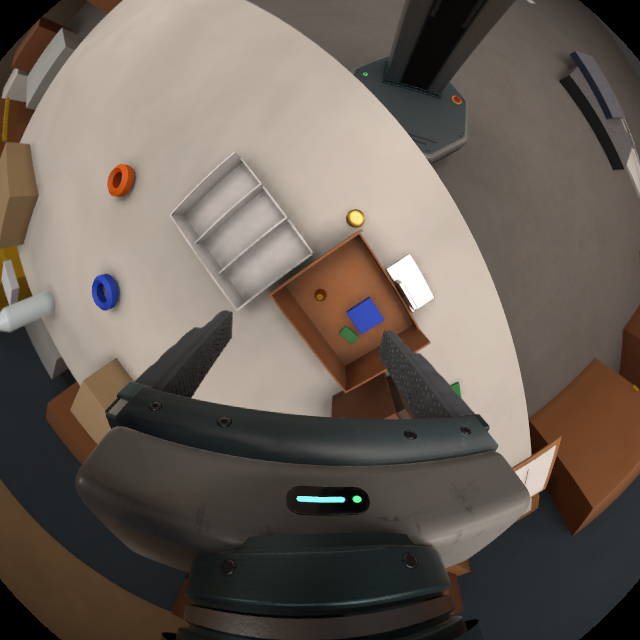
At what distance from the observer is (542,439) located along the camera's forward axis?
1200mm

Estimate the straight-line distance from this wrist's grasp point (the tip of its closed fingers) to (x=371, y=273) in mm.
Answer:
249

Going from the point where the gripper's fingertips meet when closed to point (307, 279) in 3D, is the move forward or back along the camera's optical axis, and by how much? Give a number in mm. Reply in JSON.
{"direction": "forward", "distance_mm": 221}

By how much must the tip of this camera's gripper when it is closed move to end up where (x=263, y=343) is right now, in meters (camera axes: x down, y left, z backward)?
(0.034, 0.101, -0.270)

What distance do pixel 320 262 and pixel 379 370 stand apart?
20.5 centimetres

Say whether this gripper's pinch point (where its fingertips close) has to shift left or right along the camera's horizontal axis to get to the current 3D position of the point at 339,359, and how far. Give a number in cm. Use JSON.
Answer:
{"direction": "right", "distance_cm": 4.7}

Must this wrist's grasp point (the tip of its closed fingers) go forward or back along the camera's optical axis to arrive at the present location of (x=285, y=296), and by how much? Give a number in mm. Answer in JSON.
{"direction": "forward", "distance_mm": 195}

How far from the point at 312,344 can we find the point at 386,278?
17.0cm

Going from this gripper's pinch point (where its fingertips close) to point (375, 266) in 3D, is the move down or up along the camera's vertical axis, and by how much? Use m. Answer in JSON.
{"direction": "up", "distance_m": 0.104}

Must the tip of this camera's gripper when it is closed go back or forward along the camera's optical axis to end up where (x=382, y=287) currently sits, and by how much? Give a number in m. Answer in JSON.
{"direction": "forward", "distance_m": 0.215}

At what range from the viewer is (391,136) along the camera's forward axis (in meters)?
0.337

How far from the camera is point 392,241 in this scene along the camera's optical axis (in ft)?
1.308

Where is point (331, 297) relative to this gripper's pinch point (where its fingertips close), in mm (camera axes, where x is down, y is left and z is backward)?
(-52, -31, -228)

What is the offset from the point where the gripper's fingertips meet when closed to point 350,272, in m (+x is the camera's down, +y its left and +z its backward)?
(-0.094, -0.063, -0.211)

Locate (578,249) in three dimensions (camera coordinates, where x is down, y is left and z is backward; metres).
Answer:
(-0.482, -1.766, -0.979)

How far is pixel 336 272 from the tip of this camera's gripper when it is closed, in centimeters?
23.6

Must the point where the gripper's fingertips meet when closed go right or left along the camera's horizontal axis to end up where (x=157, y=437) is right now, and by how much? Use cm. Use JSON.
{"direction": "left", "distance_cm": 3.6}

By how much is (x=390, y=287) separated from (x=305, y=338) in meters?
0.176

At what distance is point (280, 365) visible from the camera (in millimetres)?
491

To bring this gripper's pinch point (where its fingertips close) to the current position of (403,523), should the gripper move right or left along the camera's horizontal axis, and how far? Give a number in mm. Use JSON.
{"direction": "right", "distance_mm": 29}
